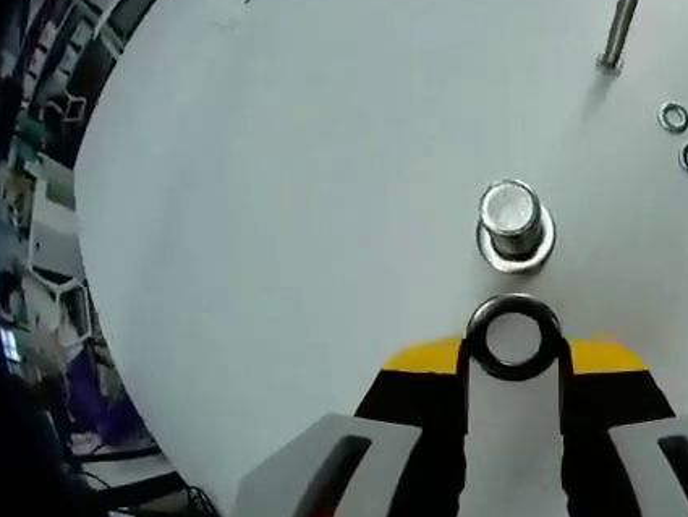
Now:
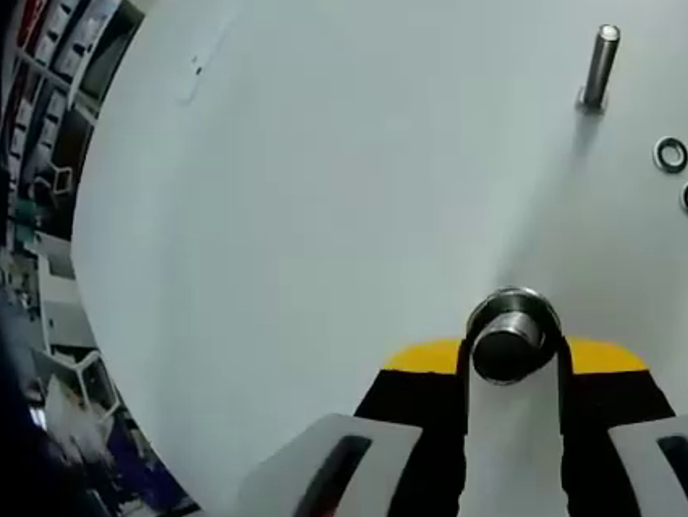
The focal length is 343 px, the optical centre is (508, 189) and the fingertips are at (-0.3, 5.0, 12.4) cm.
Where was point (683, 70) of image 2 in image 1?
out of view
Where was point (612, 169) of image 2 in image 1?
[621, 122]
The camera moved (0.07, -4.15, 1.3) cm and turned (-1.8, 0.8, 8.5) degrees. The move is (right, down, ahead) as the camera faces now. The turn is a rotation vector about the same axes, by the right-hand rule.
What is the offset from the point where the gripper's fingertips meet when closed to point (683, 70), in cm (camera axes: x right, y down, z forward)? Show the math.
Match in image 1: out of view, so can't triangulate
Depth by eye ≈ 17.7 cm
Right of the camera ≈ 10.4 cm
Down from the camera ≈ -7.1 cm
From the fingertips = (right, down, depth) - fingertips = (10.4, -7.1, 17.7) - (-0.3, 5.0, 12.4) = (10.7, -12.1, 5.3) cm
Between the fingers? no
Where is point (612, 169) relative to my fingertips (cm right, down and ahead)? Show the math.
Match in image 1: (621, 122)
Lens distortion: small
With the camera's turn undone = (621, 122) rotated by (1.8, -0.8, -8.5) degrees = (605, 95)
Shift in y = 95 - 169 = -74 px
Pixels from centre = 95 - 189 = -94 px
Depth = (focal length × move down - pixels from centre × move ahead) / shift = (343 × (-4.15) - (-94) × 1.3) / (-74) = (-1423.45 - (-122.2)) / (-74) = -1301.25 / (-74) = 17.6 cm
Right of the camera ≈ 5.5 cm
Down from the camera ≈ -1.1 cm
From the fingertips = (right, down, depth) - fingertips = (5.5, -1.1, 17.6) - (-0.3, 5.0, 12.4) = (5.8, -6.1, 5.2) cm
Between the fingers? no
